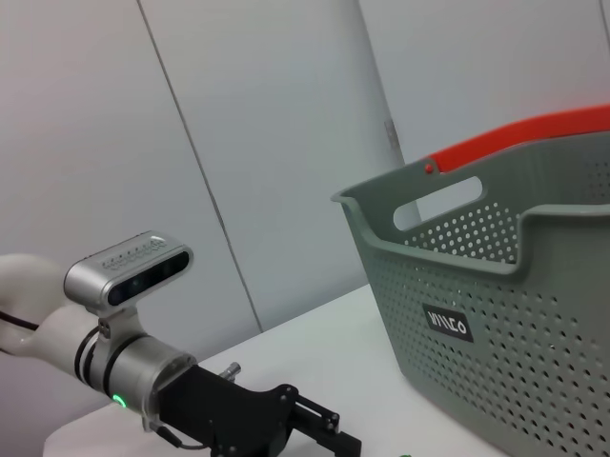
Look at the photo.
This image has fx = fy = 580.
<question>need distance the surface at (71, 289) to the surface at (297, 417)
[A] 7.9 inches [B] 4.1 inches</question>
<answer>A</answer>
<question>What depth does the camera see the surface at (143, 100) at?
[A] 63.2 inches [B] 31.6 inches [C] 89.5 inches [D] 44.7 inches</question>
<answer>B</answer>
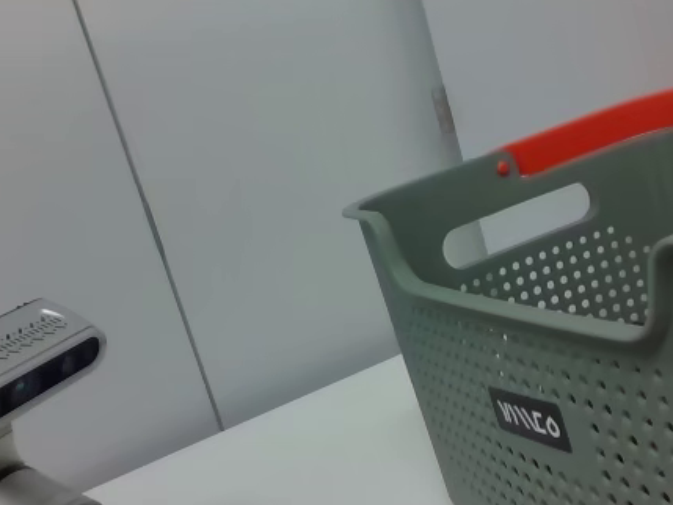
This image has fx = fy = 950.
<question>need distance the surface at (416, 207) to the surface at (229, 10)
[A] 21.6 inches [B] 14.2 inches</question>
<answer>B</answer>
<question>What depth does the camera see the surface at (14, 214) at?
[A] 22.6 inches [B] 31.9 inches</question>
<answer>B</answer>
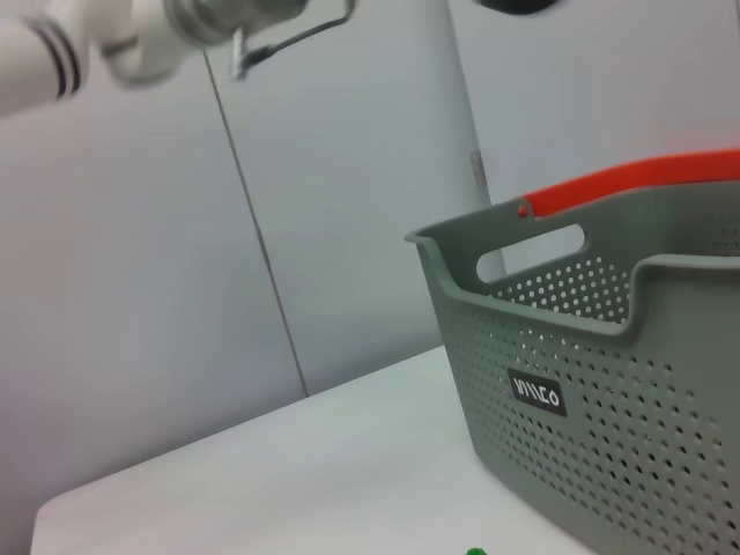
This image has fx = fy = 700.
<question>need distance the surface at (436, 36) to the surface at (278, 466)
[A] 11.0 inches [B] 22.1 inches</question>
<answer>B</answer>
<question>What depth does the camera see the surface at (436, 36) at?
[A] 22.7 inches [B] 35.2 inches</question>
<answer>B</answer>
